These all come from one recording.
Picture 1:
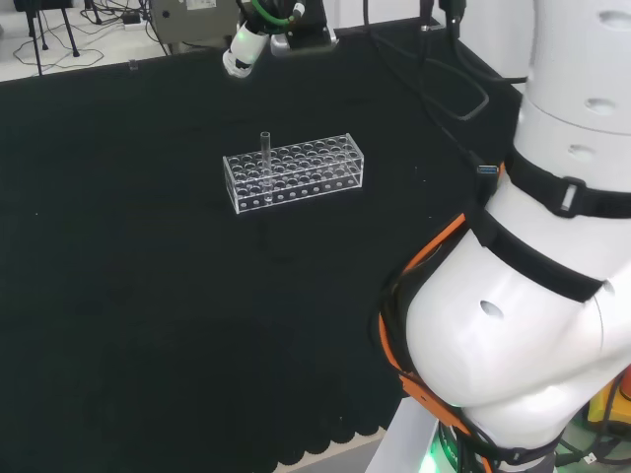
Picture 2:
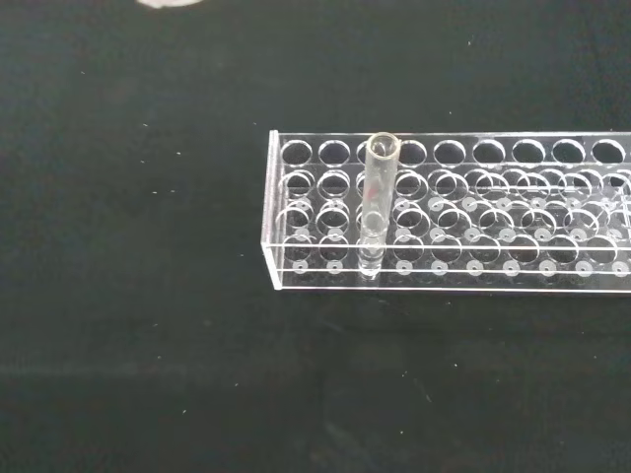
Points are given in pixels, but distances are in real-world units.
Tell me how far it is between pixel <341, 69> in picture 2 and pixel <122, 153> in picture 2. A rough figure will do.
~0.19 metres
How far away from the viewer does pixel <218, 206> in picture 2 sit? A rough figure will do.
Somewhere near 0.44 metres.
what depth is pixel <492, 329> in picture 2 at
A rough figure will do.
0.39 metres or so.
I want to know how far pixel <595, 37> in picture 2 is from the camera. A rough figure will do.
Depth: 0.50 metres.
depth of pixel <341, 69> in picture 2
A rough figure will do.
About 0.50 metres from the camera.
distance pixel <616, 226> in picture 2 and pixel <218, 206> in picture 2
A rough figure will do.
Around 0.27 metres.
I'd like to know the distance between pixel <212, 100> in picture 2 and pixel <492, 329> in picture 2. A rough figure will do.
Roughly 0.28 metres.
